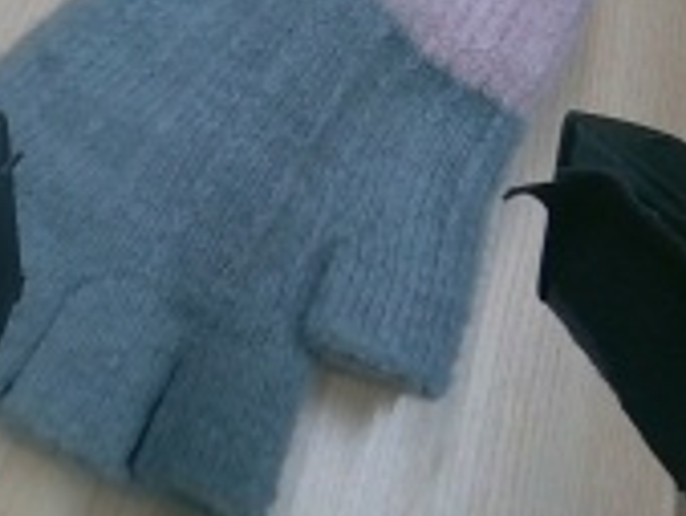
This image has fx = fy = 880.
Q: How far does the glove at column 286, row 160 lie from the point of view of this shot in meters?
A: 0.182 m
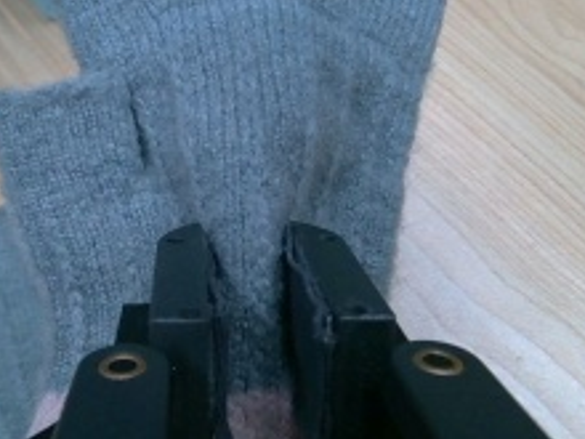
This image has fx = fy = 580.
Q: How far does the grey fingerless glove at column 261, row 152 lie from the point of view of this shot in meters?
A: 0.102 m
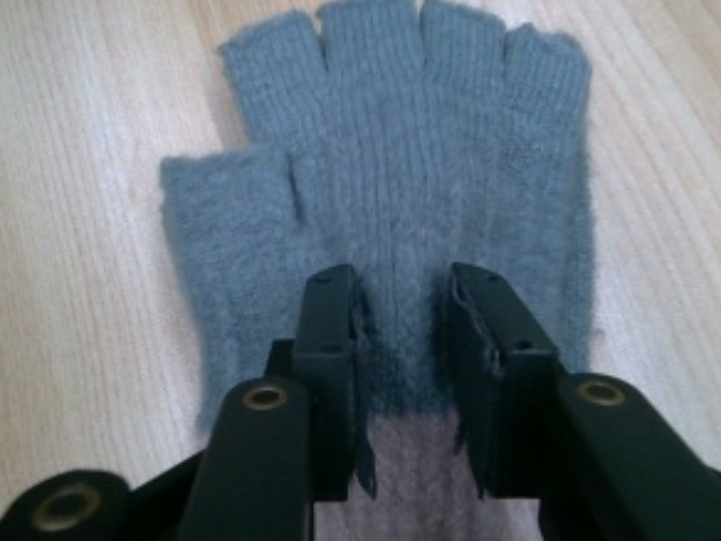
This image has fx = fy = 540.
Q: How far does pixel column 235, row 250 lie from the point of view of this shot in meters?
A: 0.115 m
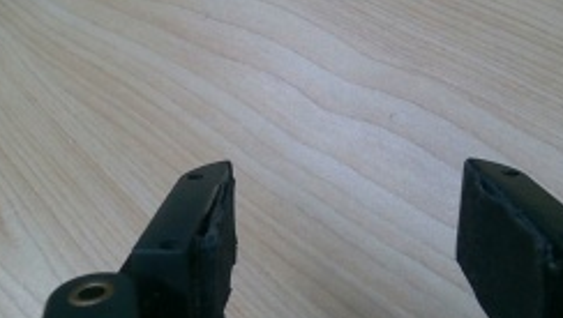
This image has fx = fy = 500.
Q: How far does the bare wooden table at column 395, row 61 lie from the point of view of this shot in meters?
A: 0.184 m
